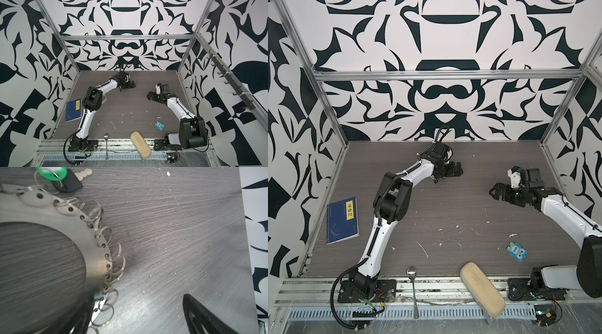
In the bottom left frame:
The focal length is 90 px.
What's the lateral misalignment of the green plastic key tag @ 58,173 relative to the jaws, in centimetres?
Left 7.1 centimetres.
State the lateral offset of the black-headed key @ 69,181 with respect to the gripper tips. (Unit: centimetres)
Left 6.5 centimetres.
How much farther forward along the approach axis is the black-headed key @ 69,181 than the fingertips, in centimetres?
Approximately 4.9 centimetres.
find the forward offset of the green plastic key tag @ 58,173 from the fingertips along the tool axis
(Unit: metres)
Approximately 0.044 metres.
